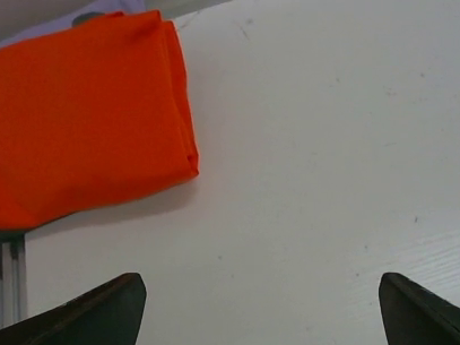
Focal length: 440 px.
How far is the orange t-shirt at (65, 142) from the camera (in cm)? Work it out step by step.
Actual size ≈ 18.6 cm
Edges: (36, 38), (84, 210)
Size in pixels = √((84 - 36)² + (210 - 38)²) = 179 px
Depth = focal length · actual size / size in pixels = 440 · 18.6 / 179 = 45.7 cm
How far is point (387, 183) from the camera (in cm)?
43.2
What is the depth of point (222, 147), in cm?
46.9
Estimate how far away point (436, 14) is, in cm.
50.3
